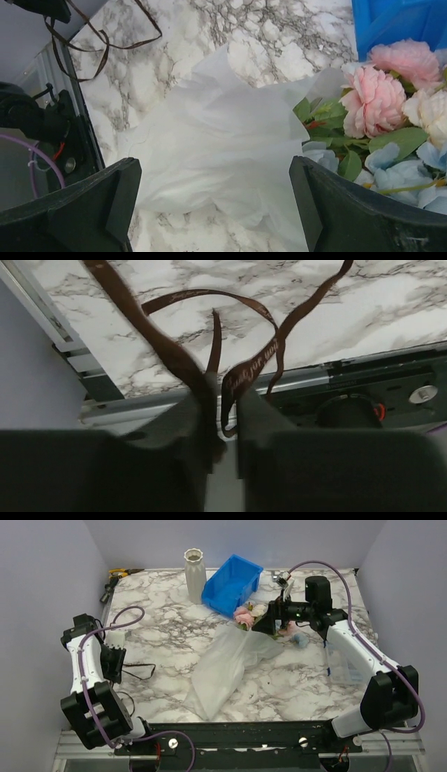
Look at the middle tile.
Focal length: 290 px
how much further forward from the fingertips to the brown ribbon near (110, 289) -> 92 millimetres
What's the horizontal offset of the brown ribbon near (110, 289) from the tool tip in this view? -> Left: 91 millimetres
